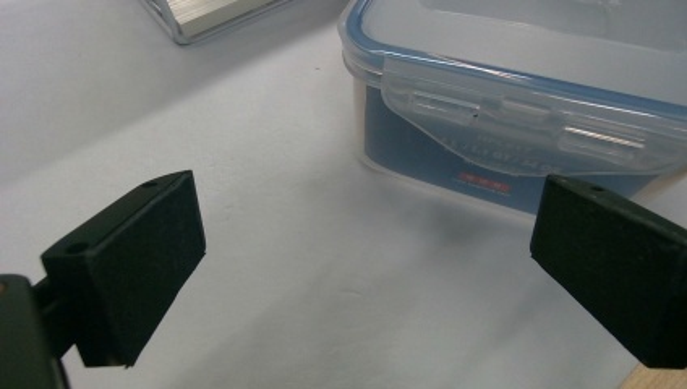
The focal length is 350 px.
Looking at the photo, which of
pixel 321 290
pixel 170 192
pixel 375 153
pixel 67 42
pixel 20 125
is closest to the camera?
pixel 170 192

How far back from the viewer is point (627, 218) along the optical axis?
0.228 feet

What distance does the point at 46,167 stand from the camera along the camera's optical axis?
17.3cm

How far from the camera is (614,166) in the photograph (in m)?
0.115

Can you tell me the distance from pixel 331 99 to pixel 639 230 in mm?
153

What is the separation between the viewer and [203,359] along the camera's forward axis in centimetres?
12.2

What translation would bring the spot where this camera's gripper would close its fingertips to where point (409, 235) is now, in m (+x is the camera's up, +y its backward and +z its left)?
(-0.015, -0.035, -0.017)

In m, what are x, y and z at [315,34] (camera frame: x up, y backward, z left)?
(0.103, -0.226, 0.018)

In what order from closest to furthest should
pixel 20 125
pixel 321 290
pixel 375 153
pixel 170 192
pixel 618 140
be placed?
1. pixel 170 192
2. pixel 618 140
3. pixel 321 290
4. pixel 375 153
5. pixel 20 125

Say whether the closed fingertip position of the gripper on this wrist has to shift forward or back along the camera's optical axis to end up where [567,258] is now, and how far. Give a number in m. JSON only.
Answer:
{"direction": "back", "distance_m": 0.029}

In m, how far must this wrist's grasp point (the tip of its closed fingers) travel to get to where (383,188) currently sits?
0.049

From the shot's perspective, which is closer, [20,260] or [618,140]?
[618,140]

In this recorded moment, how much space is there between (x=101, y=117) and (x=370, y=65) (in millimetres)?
159

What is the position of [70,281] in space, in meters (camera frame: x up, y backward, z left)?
(-0.014, -0.058, 0.046)

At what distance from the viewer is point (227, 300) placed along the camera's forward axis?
0.134 meters

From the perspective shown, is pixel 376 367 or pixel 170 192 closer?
pixel 170 192

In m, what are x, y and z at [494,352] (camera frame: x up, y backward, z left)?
(-0.055, -0.121, -0.052)

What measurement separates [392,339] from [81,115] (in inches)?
7.85

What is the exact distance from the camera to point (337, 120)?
0.184 metres

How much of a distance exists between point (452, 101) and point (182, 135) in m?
0.137

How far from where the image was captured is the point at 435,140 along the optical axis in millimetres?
132

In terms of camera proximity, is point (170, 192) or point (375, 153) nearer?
point (170, 192)

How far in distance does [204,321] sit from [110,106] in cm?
14.1

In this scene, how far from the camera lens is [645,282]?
66 millimetres

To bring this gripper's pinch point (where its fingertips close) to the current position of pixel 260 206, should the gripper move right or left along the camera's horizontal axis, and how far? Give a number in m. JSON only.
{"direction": "left", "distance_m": 0.047}

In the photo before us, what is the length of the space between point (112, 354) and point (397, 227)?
108 millimetres

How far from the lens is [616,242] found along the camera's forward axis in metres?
0.071
